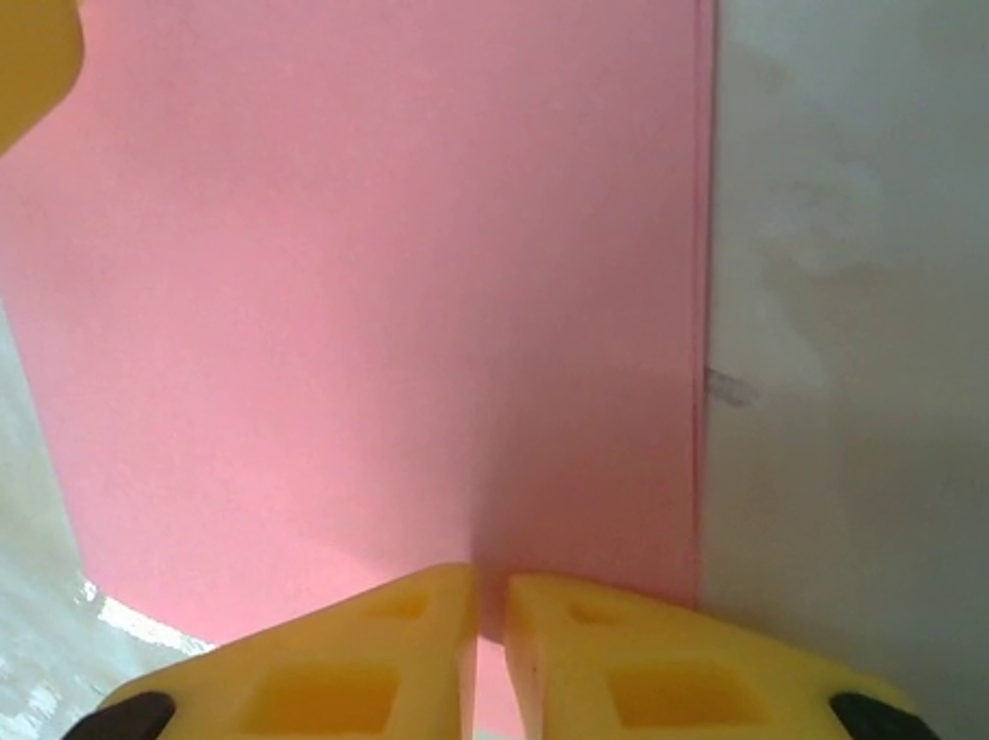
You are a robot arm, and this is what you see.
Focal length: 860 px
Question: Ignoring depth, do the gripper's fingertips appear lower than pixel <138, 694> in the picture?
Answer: No.

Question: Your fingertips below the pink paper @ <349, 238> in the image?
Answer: Yes.

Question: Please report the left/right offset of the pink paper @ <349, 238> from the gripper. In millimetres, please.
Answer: Estimate: 15 millimetres left.

